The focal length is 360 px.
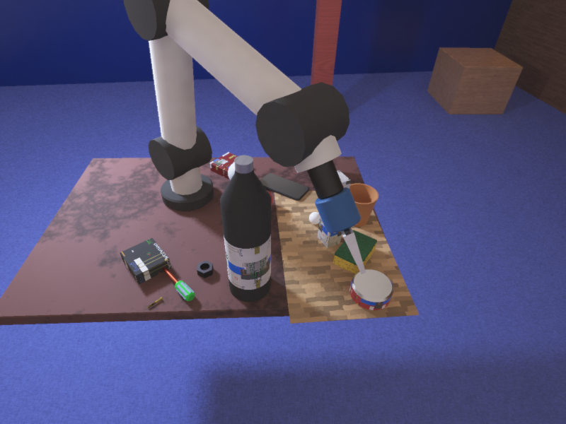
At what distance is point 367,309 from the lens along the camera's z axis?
730 millimetres

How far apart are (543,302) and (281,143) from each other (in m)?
1.872

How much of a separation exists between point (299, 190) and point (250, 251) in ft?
1.358

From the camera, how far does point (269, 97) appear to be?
1.901 feet

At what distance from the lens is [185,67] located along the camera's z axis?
2.440ft

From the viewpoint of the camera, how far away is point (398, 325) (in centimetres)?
168.3

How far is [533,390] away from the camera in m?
1.467

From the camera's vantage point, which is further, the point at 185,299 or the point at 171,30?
the point at 185,299

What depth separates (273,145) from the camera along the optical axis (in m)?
0.591

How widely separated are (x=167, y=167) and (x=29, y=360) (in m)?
1.232

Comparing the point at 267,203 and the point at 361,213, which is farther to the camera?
the point at 361,213

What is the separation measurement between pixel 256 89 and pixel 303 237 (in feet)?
1.356

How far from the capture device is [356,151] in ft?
9.505

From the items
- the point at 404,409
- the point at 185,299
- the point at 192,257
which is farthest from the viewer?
the point at 404,409

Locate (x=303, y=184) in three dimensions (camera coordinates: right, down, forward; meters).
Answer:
(0.061, -0.080, 1.067)

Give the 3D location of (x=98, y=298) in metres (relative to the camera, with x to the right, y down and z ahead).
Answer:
(-0.376, 0.177, 0.742)

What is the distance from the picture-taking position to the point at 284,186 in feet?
3.412

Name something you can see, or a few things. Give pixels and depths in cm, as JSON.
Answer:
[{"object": "screwdriver", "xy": [181, 287], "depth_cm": 74.3}, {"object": "nut", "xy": [205, 272], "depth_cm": 78.0}, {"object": "sponge", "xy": [346, 257], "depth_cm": 79.7}, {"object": "phone", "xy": [284, 186], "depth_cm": 104.0}]
